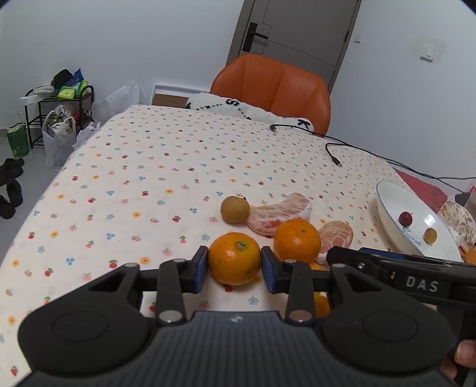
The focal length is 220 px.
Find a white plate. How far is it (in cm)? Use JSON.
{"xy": [395, 199], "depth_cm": 31.4}
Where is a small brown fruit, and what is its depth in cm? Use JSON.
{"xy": [235, 208], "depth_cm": 19.8}
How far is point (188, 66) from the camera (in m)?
1.35
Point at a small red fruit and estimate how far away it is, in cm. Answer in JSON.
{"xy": [405, 218], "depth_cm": 27.7}
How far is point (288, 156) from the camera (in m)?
0.37
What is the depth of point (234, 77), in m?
0.76
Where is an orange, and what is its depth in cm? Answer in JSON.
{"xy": [233, 254], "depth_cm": 14.2}
